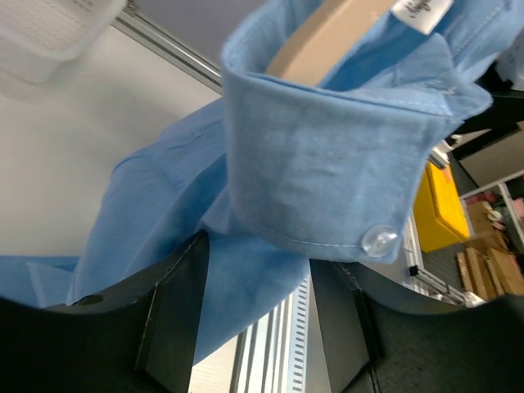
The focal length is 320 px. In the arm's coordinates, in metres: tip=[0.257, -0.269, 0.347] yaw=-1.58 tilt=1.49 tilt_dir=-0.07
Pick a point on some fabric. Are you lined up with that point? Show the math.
Fabric: at (284, 168)
Going straight down, the gripper lands at: (259, 240)
Error right in the picture ≈ -0.026 m (measured parallel to the ground, though from here the point appears right of the landing spot)
Error up in the picture ≈ -0.003 m
Picture right, in the arm's axes = (cos(yaw), sin(yaw)) = (cos(-1.58), sin(-1.58)) = (-0.009, -1.000)
Picture up, in the arm's axes = (-sin(yaw), cos(yaw)) = (1.000, -0.009)
Move = error right · picture right + error up · picture up = -0.026 · (-0.009, -1.000) + (-0.003) · (1.000, -0.009) = (-0.003, 0.026) m
Target = tip + move = (0.257, -0.269) + (-0.003, 0.026) = (0.254, -0.243) m
Length of the move = √((-0.003)² + 0.026²) = 0.026 m
Lined up (within 0.02 m)? 0.026 ≥ 0.02, so no
